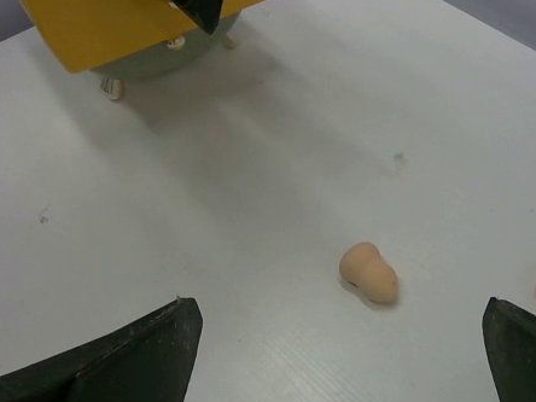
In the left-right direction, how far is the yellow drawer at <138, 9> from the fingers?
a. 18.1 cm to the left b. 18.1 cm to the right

a.

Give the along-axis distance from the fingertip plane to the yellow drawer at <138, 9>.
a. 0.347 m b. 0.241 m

a.

